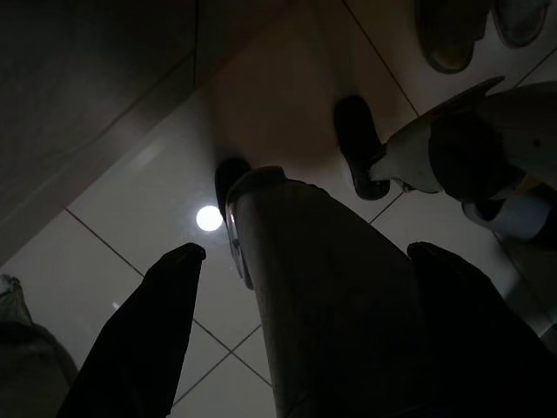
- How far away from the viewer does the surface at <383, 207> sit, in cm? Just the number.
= 66
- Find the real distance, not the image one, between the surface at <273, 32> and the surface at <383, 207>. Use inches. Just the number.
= 14
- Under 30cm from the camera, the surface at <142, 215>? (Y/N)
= N
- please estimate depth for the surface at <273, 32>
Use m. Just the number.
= 0.56
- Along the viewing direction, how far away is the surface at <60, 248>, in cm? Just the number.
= 56
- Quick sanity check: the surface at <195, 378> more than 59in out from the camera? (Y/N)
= N
